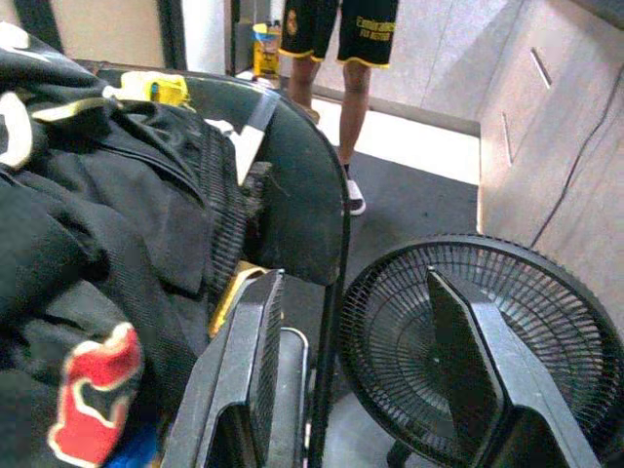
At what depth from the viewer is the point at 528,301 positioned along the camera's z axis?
44.7cm

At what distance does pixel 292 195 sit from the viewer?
395 millimetres

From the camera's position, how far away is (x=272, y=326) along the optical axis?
0.291ft

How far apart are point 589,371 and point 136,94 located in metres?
0.53

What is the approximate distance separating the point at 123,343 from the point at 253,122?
0.904 feet

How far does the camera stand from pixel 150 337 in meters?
0.14

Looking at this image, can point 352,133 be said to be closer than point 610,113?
No

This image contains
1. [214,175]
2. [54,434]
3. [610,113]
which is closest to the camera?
[54,434]

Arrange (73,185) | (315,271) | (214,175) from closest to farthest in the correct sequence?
(73,185)
(214,175)
(315,271)

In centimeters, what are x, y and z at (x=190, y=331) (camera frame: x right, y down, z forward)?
(-5.6, 4.6, 18.1)

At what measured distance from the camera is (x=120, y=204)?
18.2cm

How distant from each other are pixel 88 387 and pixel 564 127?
1.05 meters

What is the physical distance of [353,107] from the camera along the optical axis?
134.2cm

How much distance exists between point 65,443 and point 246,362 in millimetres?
81

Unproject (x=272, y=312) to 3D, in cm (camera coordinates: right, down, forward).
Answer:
(-0.9, 1.8, 9.0)

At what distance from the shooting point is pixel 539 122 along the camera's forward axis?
109.2 centimetres

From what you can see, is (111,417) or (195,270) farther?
(195,270)

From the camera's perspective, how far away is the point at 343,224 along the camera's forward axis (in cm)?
39.9

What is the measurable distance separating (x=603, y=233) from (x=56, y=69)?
738mm

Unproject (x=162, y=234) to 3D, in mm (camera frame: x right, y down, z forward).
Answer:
(-72, 2, 191)

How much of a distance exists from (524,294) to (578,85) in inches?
27.20

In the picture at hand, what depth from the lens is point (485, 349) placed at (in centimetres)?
7.6

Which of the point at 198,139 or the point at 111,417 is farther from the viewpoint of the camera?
the point at 198,139
